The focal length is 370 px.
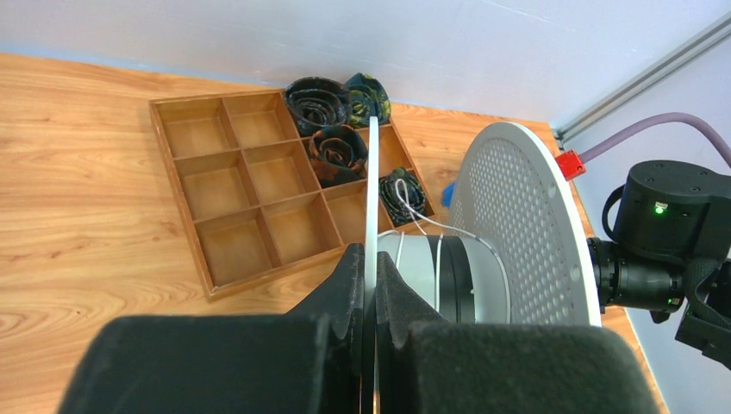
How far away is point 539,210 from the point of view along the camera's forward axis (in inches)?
5.28

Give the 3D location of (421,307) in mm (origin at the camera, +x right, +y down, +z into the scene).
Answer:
(12, 23, 88)

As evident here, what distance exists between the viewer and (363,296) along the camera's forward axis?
0.315ft

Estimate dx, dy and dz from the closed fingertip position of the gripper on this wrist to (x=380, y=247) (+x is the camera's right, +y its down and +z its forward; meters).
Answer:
(0.005, -0.001, 0.024)

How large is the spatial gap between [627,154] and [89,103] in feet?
3.296

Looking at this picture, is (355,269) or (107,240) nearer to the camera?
(355,269)

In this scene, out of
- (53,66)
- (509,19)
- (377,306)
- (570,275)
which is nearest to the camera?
(377,306)

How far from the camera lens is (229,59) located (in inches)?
21.50

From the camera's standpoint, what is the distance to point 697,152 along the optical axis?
712 millimetres

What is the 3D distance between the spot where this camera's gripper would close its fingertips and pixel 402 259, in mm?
25

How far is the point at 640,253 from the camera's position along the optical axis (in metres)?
0.282

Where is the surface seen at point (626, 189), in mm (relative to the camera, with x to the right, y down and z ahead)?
(194, -16, 282)

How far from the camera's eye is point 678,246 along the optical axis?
26.7cm

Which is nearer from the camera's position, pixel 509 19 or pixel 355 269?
pixel 355 269

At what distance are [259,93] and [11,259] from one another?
0.343m

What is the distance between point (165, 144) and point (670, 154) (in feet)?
3.005

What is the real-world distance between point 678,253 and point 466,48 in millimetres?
463

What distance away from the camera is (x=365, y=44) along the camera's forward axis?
0.567m

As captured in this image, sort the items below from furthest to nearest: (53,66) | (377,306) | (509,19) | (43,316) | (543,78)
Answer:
1. (543,78)
2. (509,19)
3. (53,66)
4. (43,316)
5. (377,306)

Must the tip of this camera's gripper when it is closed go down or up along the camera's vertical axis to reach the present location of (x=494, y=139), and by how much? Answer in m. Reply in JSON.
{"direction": "up", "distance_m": 0.053}

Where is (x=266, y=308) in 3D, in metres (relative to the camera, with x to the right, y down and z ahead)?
(-0.133, 0.123, 0.470)

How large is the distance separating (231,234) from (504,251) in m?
0.405

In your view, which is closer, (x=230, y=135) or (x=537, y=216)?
(x=537, y=216)

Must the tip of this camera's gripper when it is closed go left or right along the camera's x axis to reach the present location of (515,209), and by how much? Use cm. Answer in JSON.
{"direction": "right", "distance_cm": 5.9}

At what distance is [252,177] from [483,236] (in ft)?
1.261

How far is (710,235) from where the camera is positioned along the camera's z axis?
25.5 cm

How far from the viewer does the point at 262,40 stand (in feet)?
1.725
